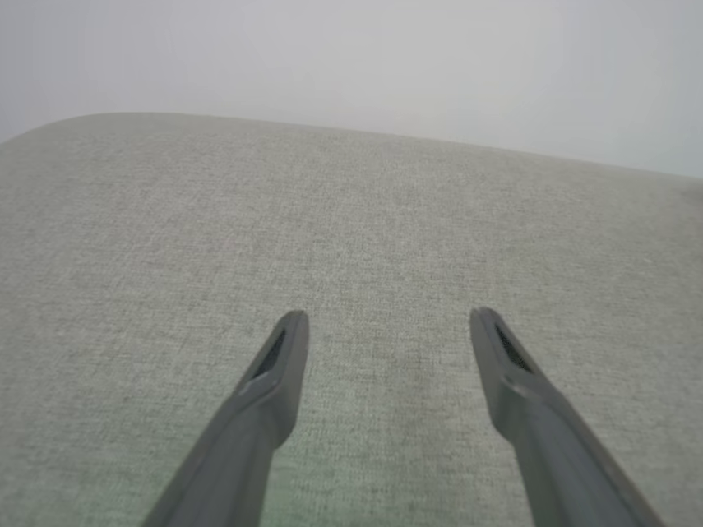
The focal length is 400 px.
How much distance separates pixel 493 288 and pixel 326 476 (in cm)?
10.8

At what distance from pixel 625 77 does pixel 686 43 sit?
0.069 meters

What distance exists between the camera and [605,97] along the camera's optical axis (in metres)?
0.436

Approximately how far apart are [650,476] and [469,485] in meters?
0.062

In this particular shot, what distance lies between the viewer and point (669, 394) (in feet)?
0.470

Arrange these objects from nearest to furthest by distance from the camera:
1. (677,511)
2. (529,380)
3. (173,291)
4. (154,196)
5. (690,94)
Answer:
(529,380)
(677,511)
(173,291)
(154,196)
(690,94)

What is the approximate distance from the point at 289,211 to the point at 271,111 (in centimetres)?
29.1

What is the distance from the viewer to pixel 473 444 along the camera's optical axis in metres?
0.132

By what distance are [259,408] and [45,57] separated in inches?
22.10

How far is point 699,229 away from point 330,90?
37.3 centimetres

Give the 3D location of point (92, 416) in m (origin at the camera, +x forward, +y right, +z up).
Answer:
(0.141, -0.086, -0.051)

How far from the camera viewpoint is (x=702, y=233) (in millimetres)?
229

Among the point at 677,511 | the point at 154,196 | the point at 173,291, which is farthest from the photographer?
the point at 154,196

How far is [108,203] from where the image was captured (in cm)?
23.8

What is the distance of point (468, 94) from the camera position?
447mm

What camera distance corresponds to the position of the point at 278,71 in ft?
1.472

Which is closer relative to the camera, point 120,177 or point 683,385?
point 683,385

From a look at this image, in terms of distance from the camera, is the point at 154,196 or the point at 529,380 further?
the point at 154,196

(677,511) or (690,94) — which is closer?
(677,511)

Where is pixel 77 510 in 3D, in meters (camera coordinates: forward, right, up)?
(0.120, -0.078, -0.071)

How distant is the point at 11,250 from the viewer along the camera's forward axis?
0.209m

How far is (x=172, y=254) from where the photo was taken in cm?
20.2

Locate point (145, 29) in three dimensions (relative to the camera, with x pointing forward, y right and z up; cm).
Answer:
(43.4, -21.5, 24.5)
